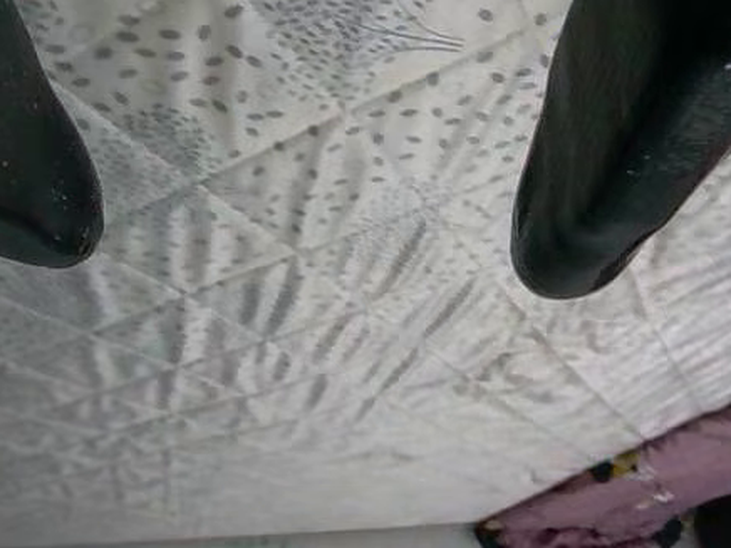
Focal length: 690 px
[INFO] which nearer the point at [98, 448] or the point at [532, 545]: The point at [98, 448].
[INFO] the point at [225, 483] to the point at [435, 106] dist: 796 millimeters.
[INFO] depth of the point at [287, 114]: 361 millimeters.
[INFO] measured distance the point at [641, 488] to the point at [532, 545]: 312 millimeters.
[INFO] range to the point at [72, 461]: 840 millimeters.
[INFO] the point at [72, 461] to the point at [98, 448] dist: 64 millimeters.
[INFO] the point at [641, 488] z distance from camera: 1248 millimeters.
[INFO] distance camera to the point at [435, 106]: 369 millimeters.
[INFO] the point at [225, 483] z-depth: 1008 millimeters.
